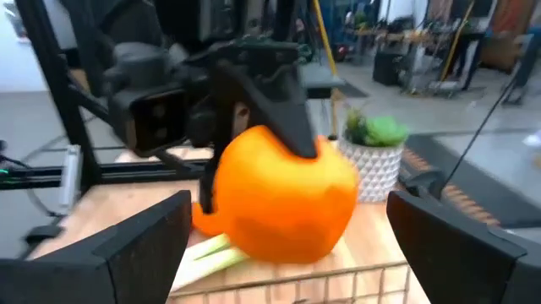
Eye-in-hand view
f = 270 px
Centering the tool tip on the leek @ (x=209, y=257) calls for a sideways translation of 10 cm left.
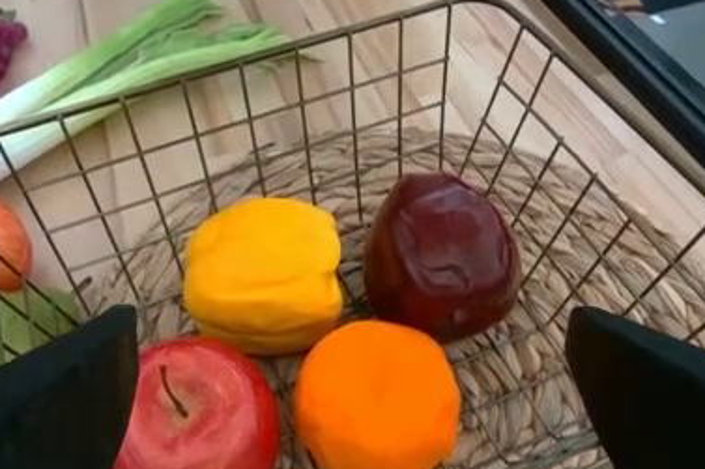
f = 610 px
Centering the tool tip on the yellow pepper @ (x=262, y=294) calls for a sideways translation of 3 cm left.
